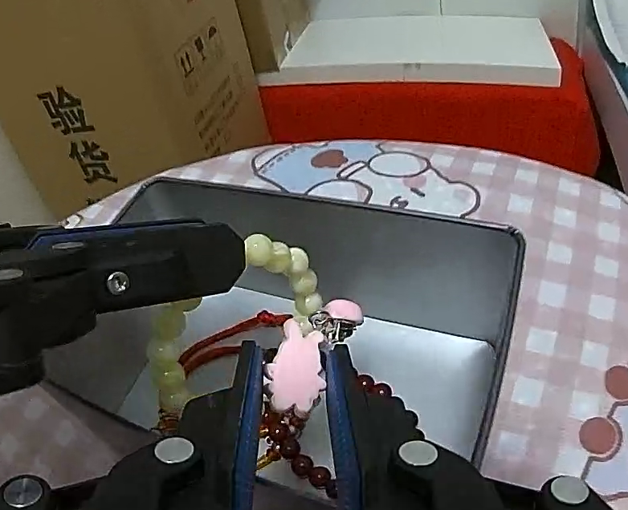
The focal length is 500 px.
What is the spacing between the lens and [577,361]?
176 millimetres

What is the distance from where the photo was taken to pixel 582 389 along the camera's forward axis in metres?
0.168

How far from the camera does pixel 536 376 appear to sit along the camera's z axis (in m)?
0.176

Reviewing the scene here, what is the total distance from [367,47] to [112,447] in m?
1.076

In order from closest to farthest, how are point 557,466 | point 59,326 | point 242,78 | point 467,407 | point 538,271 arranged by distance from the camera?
point 59,326 → point 557,466 → point 467,407 → point 538,271 → point 242,78

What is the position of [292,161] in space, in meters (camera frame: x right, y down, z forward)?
(-0.012, -0.055, 0.289)

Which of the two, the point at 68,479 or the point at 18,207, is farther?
the point at 18,207

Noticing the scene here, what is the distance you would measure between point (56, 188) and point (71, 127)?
0.204 meters

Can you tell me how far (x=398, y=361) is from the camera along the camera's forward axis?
192mm

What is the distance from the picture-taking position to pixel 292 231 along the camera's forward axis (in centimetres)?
18.1

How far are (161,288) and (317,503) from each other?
6.1cm

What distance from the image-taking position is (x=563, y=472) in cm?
14.9

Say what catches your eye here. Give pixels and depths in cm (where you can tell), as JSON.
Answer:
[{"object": "cardboard box", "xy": [107, 50], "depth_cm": 65.9}, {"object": "dark red bead string", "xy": [292, 435]}, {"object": "pink charm", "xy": [296, 370]}, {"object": "bracelet", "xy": [164, 346]}, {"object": "red bench", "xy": [420, 107], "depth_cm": 99.8}]

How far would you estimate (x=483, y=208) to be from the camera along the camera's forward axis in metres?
0.234

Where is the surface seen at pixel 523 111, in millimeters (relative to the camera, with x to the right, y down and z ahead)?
(441, -296, 944)

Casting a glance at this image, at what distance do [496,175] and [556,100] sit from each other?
0.824 meters

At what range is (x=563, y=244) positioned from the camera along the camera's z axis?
0.703 ft

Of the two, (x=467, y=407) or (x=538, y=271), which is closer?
(x=467, y=407)
